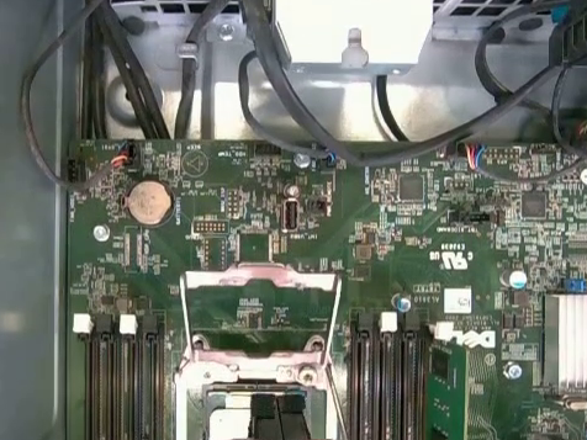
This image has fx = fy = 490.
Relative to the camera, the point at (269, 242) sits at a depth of 0.230m.
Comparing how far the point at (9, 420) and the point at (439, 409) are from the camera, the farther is the point at (439, 409).
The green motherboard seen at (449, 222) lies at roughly 0.237m from the camera.
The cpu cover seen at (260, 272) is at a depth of 0.225m.
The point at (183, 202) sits 0.228m from the camera.
